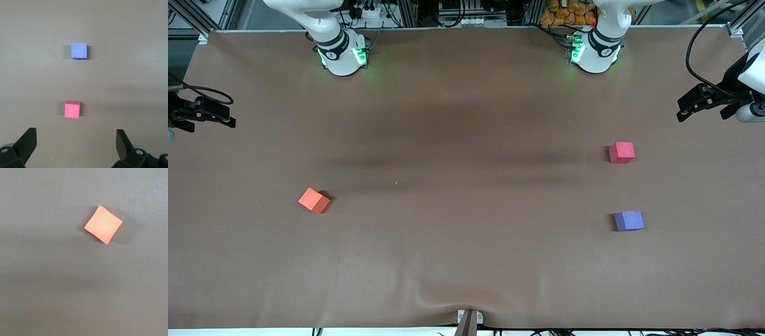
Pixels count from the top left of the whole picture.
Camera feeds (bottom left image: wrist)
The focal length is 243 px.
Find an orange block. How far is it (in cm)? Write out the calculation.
Location: (104, 224)
Opposite edges: (91, 216), (115, 233)
Apparent span = sqrt((115 - 91)^2 + (233 - 216)^2) = 29 px
Actual span: about 6.3 cm
Depth = focal length * actual span / apparent span = 243 * 6.3 / 29 = 52.8 cm
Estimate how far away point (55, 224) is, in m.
0.584
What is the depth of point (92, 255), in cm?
60.0
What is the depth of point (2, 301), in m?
0.644
